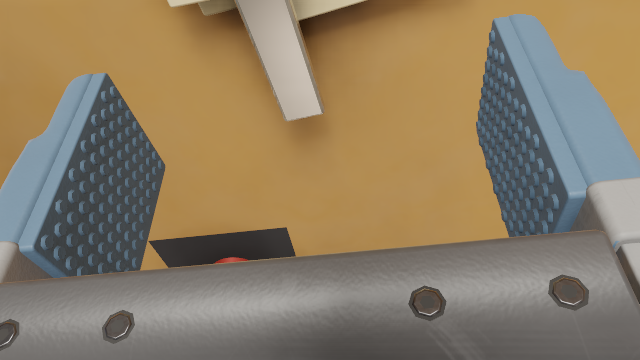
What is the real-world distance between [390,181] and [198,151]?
0.129 metres

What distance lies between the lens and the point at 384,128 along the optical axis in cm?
28.5

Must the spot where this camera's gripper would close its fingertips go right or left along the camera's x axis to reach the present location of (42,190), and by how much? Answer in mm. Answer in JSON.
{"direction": "left", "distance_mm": 53}

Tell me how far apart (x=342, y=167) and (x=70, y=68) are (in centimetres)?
16.6

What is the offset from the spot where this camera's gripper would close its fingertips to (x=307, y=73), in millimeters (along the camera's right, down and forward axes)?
(-2, -28, 90)

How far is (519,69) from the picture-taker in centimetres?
9.7

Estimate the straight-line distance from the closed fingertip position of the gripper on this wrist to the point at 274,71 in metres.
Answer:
0.095

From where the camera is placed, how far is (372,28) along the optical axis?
23.2cm

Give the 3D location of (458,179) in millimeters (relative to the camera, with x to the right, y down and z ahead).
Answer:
(95, 0, 324)

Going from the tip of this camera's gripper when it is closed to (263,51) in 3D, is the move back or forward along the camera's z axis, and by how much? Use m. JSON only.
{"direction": "forward", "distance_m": 0.080}

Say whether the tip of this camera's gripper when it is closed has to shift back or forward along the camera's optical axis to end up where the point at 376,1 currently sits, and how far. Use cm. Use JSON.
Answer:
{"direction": "forward", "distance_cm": 9.1}

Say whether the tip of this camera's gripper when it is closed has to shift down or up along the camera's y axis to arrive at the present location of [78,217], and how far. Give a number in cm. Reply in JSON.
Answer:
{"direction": "down", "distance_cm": 2.9}

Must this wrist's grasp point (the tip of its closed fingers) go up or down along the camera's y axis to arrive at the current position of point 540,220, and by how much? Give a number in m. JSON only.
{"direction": "down", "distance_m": 0.029}

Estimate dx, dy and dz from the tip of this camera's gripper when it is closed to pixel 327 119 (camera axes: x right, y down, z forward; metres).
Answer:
(0.009, -0.014, 0.148)

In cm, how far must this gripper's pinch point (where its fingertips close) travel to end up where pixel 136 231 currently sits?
5.7

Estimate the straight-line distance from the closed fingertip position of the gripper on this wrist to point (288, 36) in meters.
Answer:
0.086

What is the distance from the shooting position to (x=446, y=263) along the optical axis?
0.065 metres

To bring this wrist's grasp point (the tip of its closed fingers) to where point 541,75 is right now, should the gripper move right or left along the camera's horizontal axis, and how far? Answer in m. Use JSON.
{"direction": "right", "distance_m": 0.048}

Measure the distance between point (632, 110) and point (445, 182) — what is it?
4.60 inches

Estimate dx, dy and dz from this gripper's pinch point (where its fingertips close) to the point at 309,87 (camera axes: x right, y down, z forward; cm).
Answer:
(-0.1, -2.3, 9.7)
